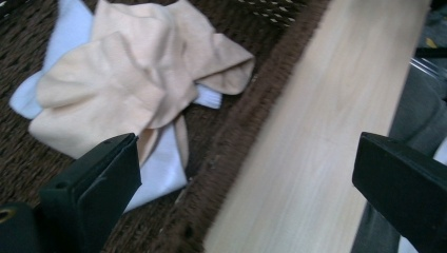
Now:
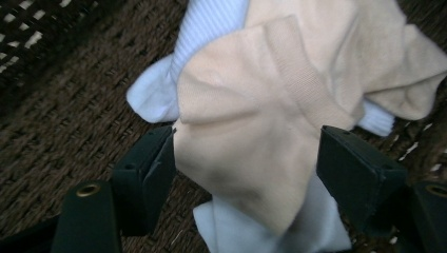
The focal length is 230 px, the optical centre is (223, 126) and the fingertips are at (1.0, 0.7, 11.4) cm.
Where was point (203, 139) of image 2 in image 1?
[61, 118]
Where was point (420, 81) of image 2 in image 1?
[230, 68]
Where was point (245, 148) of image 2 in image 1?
[90, 119]
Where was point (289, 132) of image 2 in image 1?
[125, 106]
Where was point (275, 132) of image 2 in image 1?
[111, 106]
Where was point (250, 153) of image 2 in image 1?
[94, 122]
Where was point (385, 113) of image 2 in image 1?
[214, 92]
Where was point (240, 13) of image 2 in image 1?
[88, 33]
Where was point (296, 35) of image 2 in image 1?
[121, 43]
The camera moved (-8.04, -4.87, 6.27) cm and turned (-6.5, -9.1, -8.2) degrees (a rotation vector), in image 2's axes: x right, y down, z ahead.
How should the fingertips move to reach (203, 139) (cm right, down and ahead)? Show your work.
In image 1: (61, 118)
Lens distortion: small
With the camera's turn undone = (61, 118) rotated by (6.5, 9.1, 8.2) degrees = (113, 75)
Shift in x = 113 - 203 = -90 px
Pixels from centre = 113 - 223 = -110 px
Depth = (focal length * move right - pixels from centre * move ahead) / shift = (230 * (-8.04) - (-110) * 6.27) / (-90) = (-1849.2 - (-689.7)) / (-90) = -1159.5 / (-90) = 12.9 cm
Right of the camera = (x - centre x) * depth / focal length = (203 - 223) * 12.9 / 230 = -1.1 cm
Down from the camera = (y - centre y) * depth / focal length = (139 - 126) * 12.9 / 230 = 0.7 cm
From the fingertips = (right, down, depth) - fingertips = (-1.1, 0.7, 12.9) - (1.0, 0.7, 11.4) = (-2.1, 0.0, 1.5) cm
Between the fingers? maybe
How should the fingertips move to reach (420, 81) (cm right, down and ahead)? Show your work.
In image 1: (230, 68)
Lens distortion: small
With the camera's turn undone = (230, 68) rotated by (6.5, 9.1, 8.2) degrees = (279, 42)
Shift in x = 279 - 420 = -141 px
Pixels from centre = 279 - 223 = 56 px
Depth = (focal length * move right - pixels from centre * move ahead) / shift = (230 * (-8.04) - 56 * 6.27) / (-141) = (-1849.2 - 351.12) / (-141) = -2200.32 / (-141) = 15.6 cm
Right of the camera = (x - centre x) * depth / focal length = (420 - 223) * 15.6 / 230 = 13.4 cm
Down from the camera = (y - centre y) * depth / focal length = (81 - 126) * 15.6 / 230 = -3.1 cm
From the fingertips = (right, down, depth) - fingertips = (13.4, -3.1, 15.6) - (1.0, 0.7, 11.4) = (12.4, -3.8, 4.2) cm
Between the fingers? no
